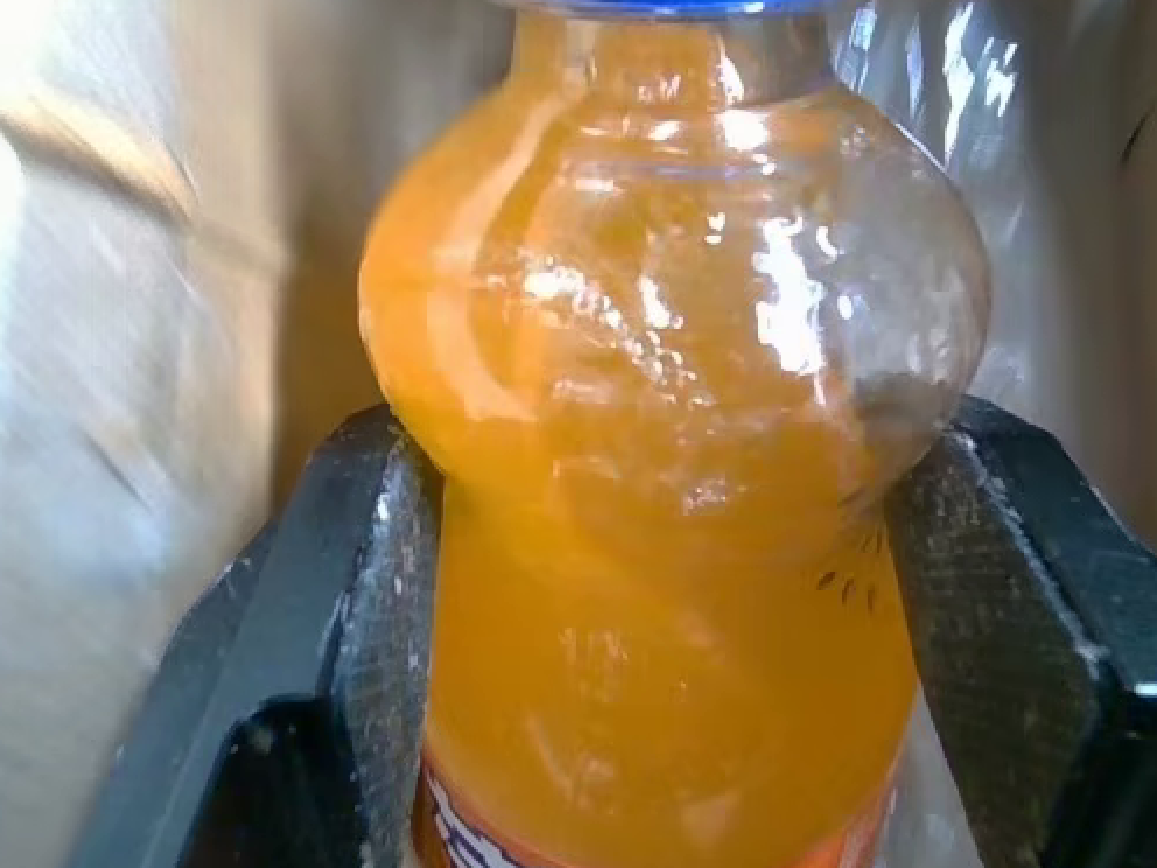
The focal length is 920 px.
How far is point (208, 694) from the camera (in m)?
0.061
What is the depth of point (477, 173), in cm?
8.1
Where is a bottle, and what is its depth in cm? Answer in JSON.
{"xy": [677, 292], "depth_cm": 7.3}
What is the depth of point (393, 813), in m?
0.076
